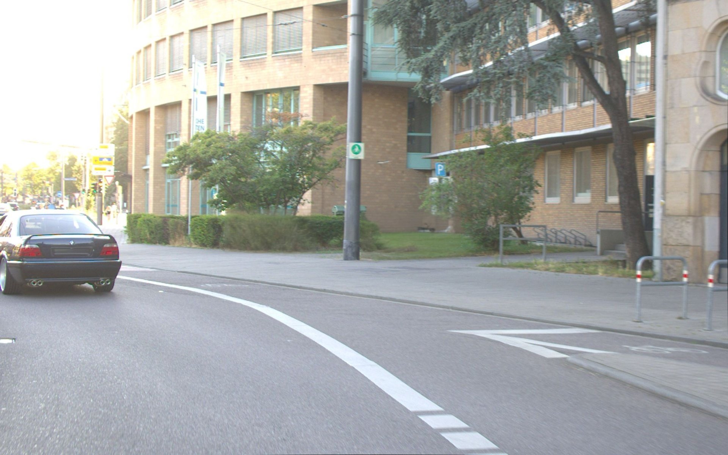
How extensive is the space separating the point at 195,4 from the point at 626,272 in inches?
1746

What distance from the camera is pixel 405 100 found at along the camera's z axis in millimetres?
61141

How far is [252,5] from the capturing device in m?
61.8

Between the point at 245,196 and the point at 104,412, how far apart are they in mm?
35480

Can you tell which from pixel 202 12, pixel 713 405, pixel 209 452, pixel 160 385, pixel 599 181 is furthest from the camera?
pixel 202 12

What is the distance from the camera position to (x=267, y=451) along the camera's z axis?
25.8ft

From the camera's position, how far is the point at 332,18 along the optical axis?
2279 inches

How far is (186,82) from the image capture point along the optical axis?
224ft

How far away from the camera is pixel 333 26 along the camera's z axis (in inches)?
2280

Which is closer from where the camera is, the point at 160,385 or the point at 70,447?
the point at 70,447

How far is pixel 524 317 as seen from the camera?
17829 millimetres

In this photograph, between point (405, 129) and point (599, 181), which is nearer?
point (599, 181)

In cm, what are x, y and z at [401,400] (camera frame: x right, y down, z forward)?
(30, 135, 988)

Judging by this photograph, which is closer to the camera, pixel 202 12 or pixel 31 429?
pixel 31 429

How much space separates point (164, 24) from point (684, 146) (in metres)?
51.3

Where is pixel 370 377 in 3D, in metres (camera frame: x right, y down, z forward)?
(0.08, 1.32, 11.17)

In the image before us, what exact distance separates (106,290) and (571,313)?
8.36 meters

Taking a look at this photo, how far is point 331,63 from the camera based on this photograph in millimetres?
57128

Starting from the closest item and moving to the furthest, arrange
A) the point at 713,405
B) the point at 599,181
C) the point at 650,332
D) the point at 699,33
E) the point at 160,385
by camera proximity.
the point at 713,405 < the point at 160,385 < the point at 650,332 < the point at 699,33 < the point at 599,181

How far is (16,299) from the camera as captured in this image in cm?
2011

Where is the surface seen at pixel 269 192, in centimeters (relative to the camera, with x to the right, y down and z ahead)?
(-308, -102, 4309)

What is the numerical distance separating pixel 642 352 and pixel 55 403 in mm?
6287

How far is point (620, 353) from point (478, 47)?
16.5 meters
